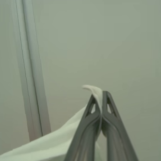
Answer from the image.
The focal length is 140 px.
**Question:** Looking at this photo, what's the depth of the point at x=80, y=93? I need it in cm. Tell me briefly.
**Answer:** Depth: 45.8cm.

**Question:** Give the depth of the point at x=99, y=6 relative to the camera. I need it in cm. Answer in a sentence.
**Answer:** The depth is 46.5cm.

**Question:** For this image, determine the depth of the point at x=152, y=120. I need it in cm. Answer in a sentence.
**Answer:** It's about 40.3cm away.

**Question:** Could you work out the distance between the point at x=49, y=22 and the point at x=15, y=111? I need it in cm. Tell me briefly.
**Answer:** Estimated: 31.9cm.

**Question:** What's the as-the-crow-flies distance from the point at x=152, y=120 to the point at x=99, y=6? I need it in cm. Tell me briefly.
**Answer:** Approximately 40.8cm.

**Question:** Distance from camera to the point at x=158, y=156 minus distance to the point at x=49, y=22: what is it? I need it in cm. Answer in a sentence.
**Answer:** My estimate is -11.4cm.

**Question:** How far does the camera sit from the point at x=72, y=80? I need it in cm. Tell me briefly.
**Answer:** About 46.7cm.

